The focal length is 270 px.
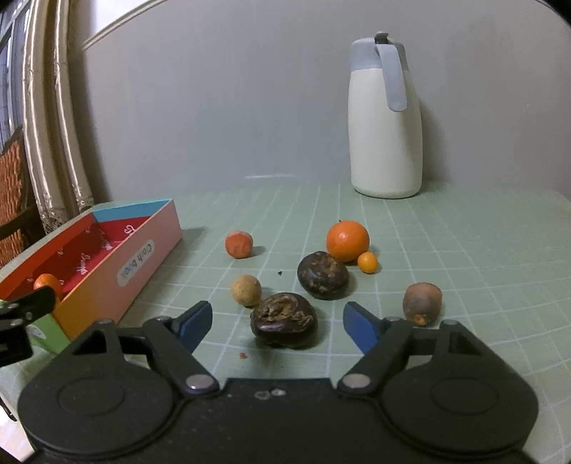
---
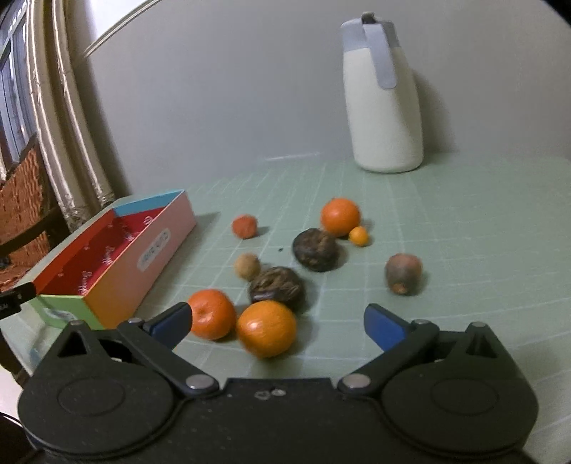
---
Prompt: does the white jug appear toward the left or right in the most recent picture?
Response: right

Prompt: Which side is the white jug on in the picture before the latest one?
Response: right

